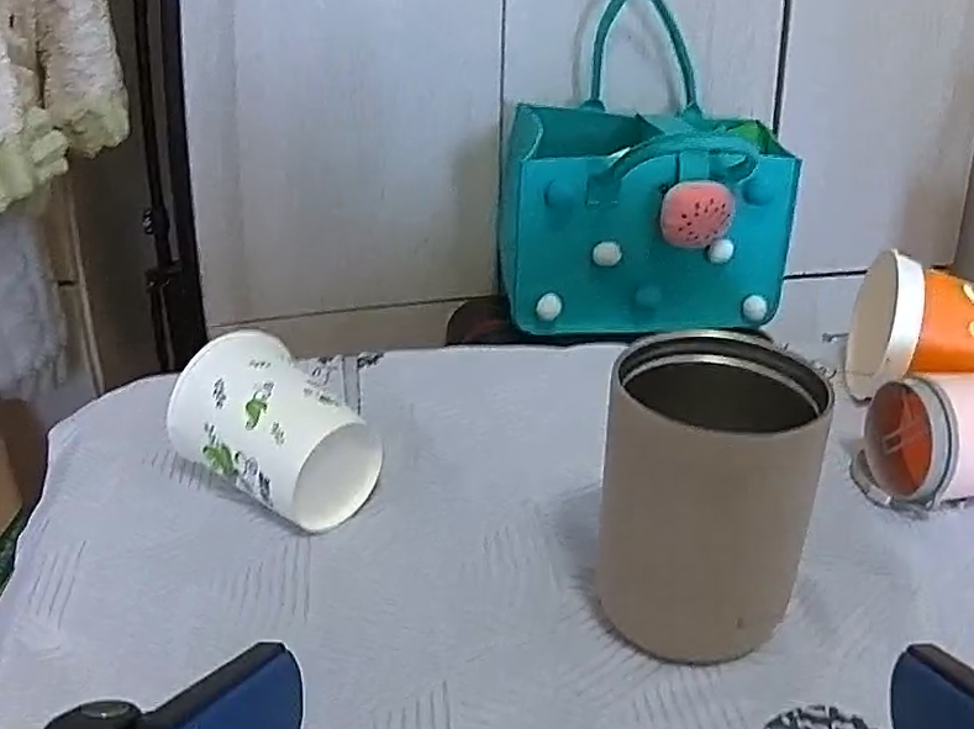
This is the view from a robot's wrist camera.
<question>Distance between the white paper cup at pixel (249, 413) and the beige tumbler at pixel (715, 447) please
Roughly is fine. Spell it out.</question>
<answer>Twenty centimetres.</answer>
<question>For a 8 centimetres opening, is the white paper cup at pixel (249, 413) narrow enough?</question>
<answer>Yes.</answer>
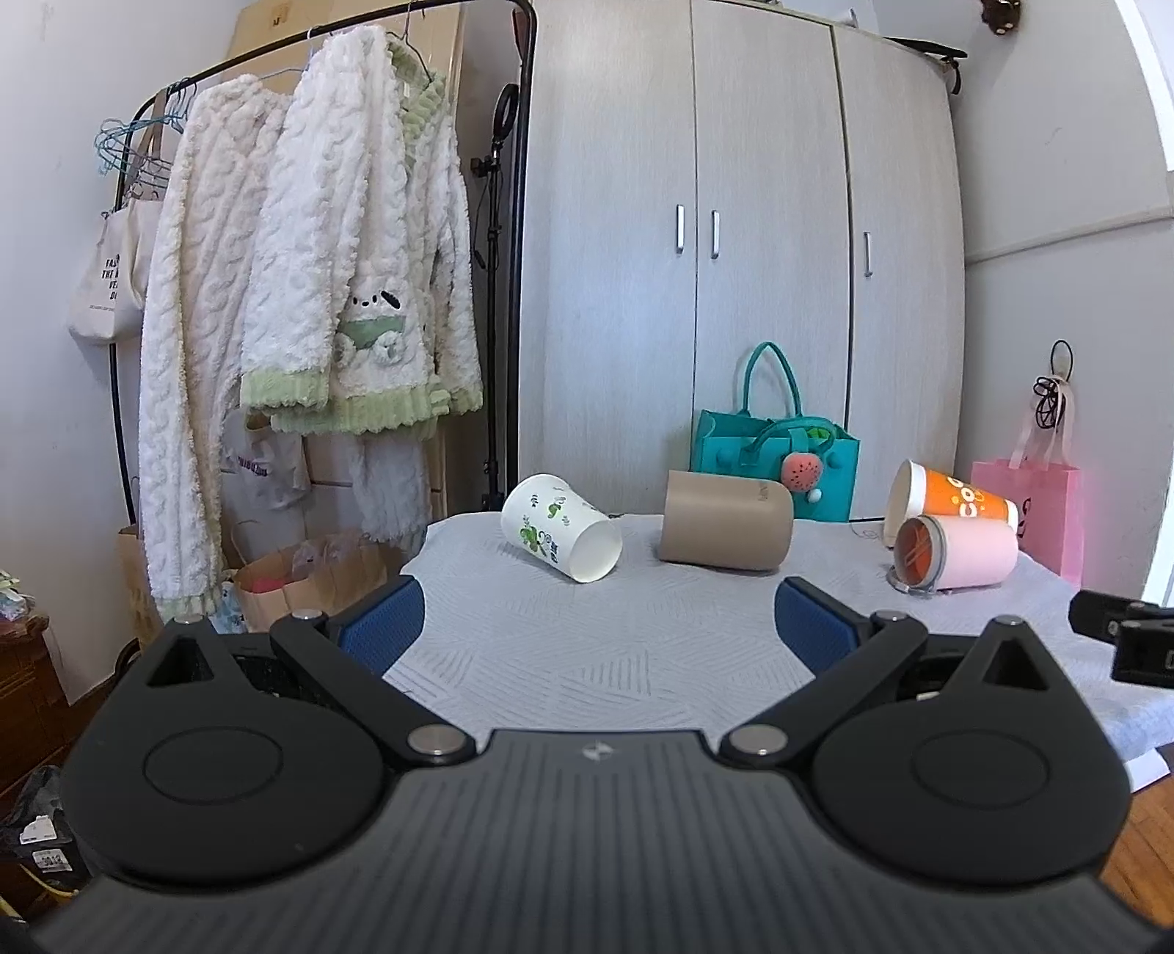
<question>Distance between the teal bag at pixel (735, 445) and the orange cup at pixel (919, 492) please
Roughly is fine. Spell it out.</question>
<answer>Forty-five centimetres.</answer>
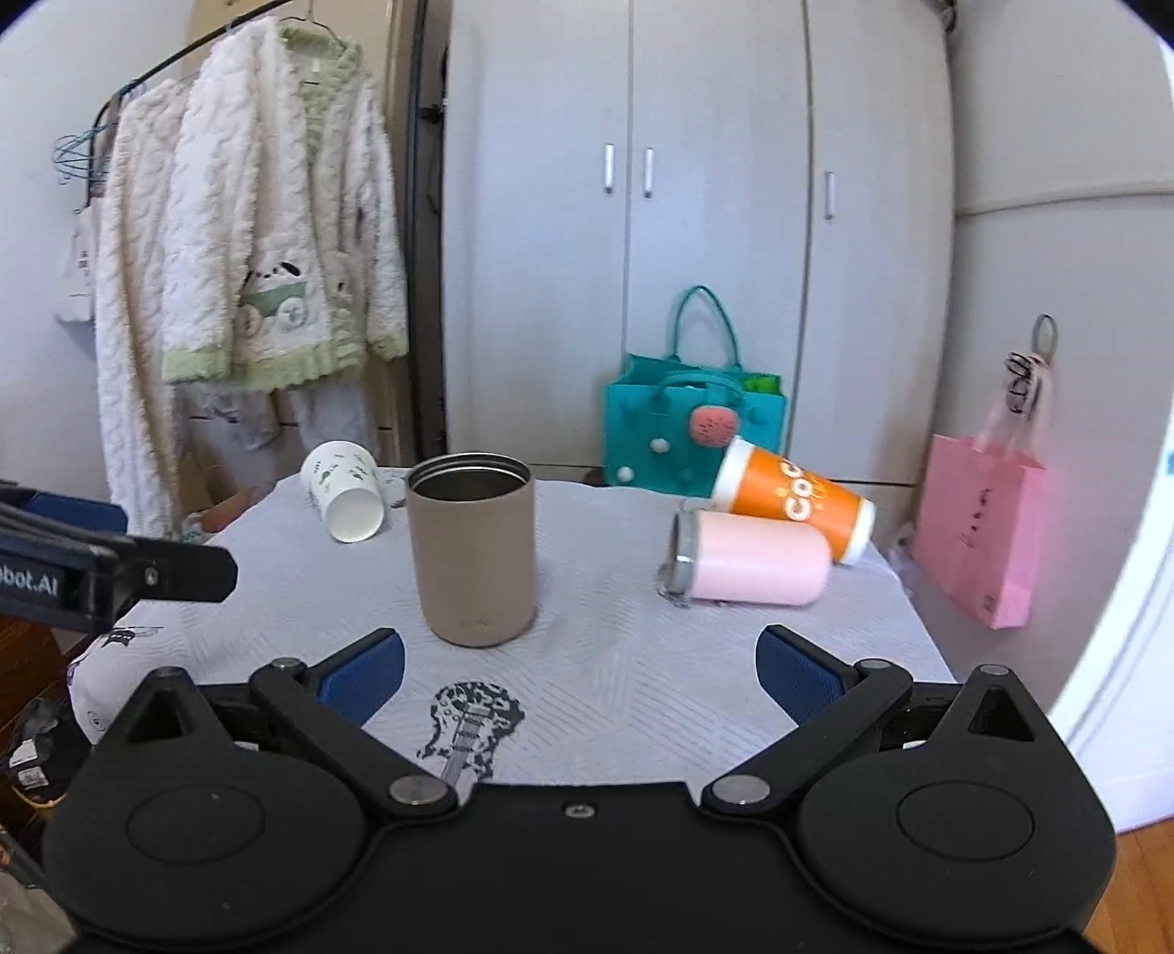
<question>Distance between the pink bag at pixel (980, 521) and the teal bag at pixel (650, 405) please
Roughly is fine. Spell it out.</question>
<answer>Sixty-one centimetres.</answer>
